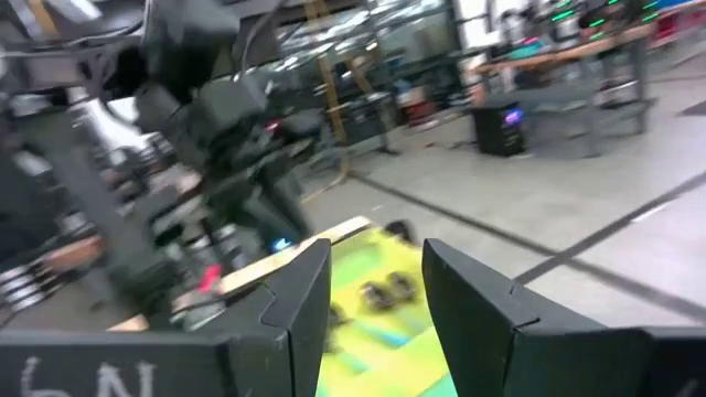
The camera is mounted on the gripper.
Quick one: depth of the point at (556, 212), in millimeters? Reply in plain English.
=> The point at (556, 212) has a depth from the camera of 2183 mm.
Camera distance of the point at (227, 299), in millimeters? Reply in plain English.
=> Seen from the camera, the point at (227, 299) lies at a depth of 598 mm.
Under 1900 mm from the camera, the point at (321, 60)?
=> No
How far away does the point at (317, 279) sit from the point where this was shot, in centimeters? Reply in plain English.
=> The distance from the camera to the point at (317, 279) is 7.7 cm.
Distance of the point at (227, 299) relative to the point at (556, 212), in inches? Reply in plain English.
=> The Euclidean distance from the point at (556, 212) to the point at (227, 299) measures 85.2 in.
